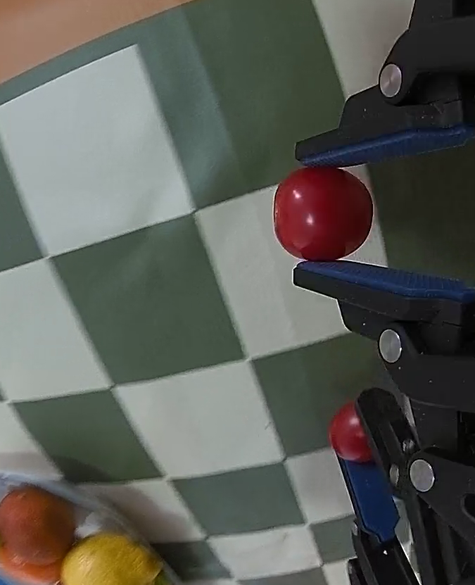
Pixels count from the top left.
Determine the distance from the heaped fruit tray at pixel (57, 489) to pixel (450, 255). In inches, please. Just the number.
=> 10.1
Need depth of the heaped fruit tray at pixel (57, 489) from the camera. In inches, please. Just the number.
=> 9.2
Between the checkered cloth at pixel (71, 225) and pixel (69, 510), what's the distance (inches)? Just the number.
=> 7.6
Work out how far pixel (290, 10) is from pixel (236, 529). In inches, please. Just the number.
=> 12.5
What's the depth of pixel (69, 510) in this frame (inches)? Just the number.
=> 9.8
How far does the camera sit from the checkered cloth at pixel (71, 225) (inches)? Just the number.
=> 7.2
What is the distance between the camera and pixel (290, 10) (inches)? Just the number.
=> 5.6
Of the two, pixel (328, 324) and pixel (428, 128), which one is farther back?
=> pixel (328, 324)
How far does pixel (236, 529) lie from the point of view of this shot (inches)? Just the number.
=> 11.2
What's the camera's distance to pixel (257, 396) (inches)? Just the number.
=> 8.9
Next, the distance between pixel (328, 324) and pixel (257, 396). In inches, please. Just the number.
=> 2.1
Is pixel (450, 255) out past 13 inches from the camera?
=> no
